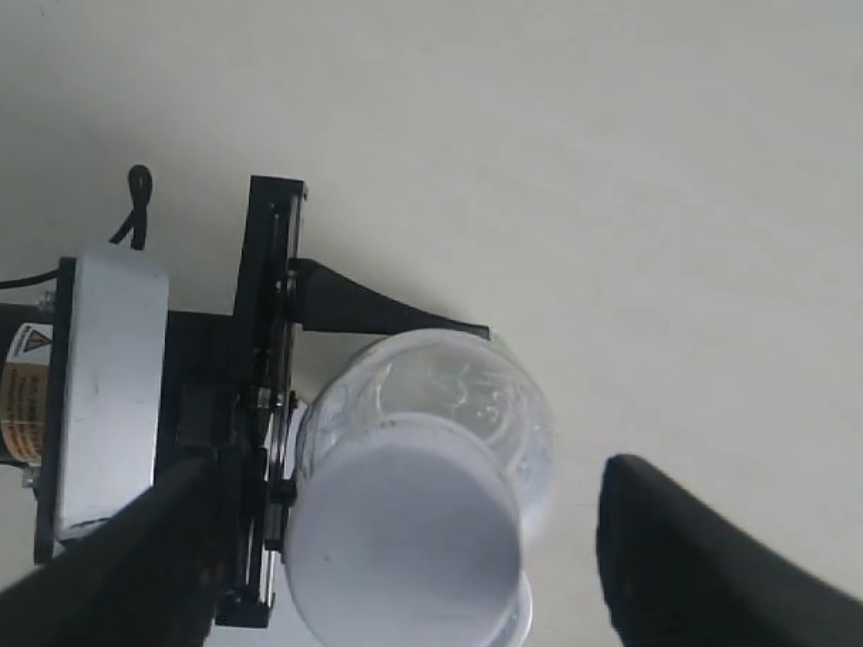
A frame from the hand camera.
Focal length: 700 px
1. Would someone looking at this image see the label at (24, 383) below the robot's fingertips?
No.
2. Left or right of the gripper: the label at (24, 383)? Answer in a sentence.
I'd say left.
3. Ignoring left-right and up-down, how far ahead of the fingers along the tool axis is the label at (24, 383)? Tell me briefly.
Something like 4 inches.
